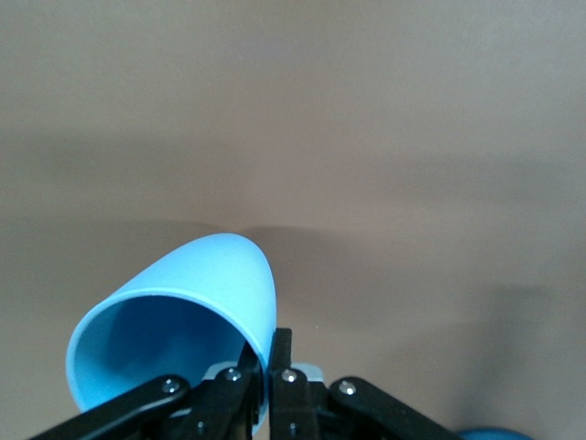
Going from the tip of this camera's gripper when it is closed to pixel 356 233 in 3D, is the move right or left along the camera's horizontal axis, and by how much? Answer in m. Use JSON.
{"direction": "right", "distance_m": 0.055}

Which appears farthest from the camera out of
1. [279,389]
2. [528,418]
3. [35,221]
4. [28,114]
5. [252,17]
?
[528,418]

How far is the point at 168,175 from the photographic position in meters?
0.243

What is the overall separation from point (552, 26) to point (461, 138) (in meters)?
0.076

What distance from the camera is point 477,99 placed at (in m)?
0.219

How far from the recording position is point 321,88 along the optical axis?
219 mm

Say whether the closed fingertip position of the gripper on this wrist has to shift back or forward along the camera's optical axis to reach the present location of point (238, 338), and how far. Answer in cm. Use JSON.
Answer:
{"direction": "forward", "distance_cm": 5.0}

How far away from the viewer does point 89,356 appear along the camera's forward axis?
0.486 ft

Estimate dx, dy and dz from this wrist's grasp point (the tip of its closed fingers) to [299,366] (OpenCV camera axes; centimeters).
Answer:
(1.3, 1.2, 1.2)

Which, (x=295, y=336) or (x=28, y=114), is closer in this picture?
(x=28, y=114)

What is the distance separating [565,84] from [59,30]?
30.8cm

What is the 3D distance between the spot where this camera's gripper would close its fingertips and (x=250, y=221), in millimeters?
110

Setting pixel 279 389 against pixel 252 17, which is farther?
pixel 252 17

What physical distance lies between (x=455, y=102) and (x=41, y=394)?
0.422 meters

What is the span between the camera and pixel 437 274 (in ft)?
0.872

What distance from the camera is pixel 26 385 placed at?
1.054 ft

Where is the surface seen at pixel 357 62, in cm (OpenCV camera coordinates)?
(3.8, -9.6, 21.3)

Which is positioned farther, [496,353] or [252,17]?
[496,353]

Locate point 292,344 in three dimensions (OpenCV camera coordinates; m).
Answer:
(-0.002, 0.102, 0.294)

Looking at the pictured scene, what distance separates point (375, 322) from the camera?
0.283m

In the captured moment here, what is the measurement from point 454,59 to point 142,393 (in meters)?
0.231

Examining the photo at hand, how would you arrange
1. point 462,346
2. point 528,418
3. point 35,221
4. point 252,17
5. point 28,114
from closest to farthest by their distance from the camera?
1. point 252,17
2. point 28,114
3. point 35,221
4. point 462,346
5. point 528,418

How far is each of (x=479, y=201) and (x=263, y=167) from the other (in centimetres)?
15.0

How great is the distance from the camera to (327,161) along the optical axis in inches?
9.30

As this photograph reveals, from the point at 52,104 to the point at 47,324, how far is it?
0.600 feet

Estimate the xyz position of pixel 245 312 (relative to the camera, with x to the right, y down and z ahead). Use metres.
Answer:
(-0.020, 0.036, 0.140)

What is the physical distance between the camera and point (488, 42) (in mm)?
207
